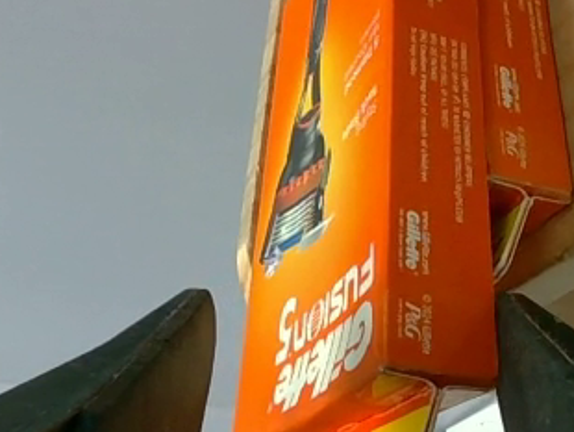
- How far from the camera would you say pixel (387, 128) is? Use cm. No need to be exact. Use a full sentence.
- The estimated depth of pixel (387, 128) from the camera is 16 centimetres.
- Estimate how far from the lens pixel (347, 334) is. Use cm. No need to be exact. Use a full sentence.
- Measured from the camera, pixel (347, 334) is 15 centimetres away.
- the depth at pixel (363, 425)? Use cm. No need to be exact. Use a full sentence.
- The camera is separated from pixel (363, 425) by 15 centimetres.
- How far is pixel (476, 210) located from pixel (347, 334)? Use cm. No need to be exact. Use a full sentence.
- The vector from pixel (476, 210) to pixel (347, 334) has a length of 4 centimetres.
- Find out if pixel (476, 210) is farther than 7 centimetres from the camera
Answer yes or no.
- Yes
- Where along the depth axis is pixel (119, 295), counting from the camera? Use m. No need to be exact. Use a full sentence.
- In this image, the depth of pixel (119, 295) is roughly 0.71 metres.
